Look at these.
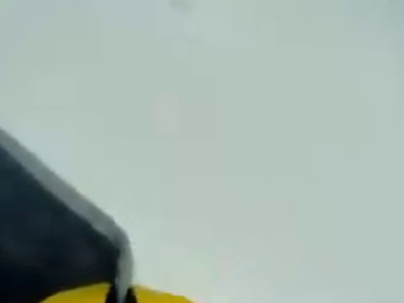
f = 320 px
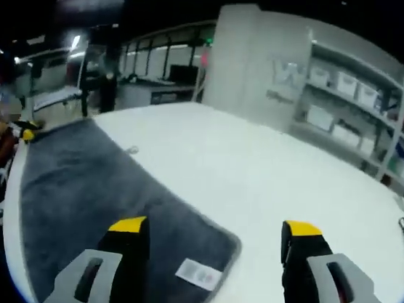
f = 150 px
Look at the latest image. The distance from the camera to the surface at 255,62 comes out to 218.4 centimetres.
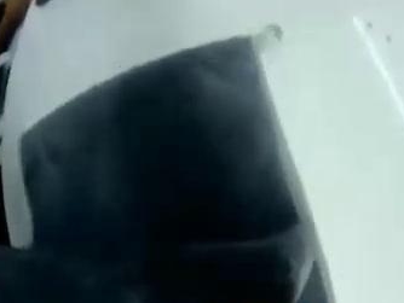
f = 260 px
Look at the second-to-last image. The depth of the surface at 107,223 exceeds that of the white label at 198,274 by 3.8 centimetres.
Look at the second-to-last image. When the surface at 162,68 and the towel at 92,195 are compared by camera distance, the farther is the surface at 162,68.
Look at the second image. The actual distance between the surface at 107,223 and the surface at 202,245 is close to 15.1 centimetres.
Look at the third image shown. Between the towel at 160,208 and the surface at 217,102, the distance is 11.7 centimetres.
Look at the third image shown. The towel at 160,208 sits 22.8 centimetres from the camera.
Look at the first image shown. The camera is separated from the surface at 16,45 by 18.6 centimetres.
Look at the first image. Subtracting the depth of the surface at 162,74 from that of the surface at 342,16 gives 11.7 centimetres.
